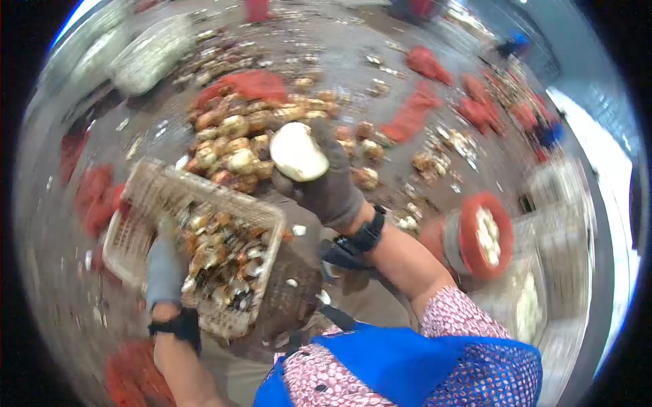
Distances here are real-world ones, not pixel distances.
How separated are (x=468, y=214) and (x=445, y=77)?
1378 millimetres

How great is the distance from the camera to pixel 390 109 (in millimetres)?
1086

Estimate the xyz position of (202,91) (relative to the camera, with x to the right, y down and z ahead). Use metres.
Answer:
(-0.646, -0.576, 0.813)

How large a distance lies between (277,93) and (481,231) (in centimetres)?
102.8

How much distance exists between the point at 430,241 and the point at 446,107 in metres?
1.10

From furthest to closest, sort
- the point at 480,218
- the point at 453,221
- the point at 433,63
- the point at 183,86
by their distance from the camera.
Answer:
the point at 433,63, the point at 183,86, the point at 453,221, the point at 480,218

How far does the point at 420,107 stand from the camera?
3.813ft

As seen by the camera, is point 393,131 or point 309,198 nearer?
point 309,198

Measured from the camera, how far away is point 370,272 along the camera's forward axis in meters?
0.36

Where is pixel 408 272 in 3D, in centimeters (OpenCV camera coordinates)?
(11.7, 10.1, 27.9)

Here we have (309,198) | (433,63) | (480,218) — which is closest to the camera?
(309,198)

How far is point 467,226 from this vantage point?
1.888 ft

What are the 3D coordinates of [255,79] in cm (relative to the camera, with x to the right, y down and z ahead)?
(-37.0, -62.5, 87.2)

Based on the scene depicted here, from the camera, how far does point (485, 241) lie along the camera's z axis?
0.60 m

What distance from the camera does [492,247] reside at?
0.61 meters

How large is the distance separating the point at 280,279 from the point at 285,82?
0.95 m

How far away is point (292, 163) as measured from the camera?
8.79 inches

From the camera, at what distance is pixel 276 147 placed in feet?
0.72

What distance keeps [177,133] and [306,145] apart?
3.172ft

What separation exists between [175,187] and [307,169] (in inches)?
25.53

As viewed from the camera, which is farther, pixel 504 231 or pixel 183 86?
pixel 183 86

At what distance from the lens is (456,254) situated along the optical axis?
64.4 cm

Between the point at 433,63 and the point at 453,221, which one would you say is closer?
the point at 453,221
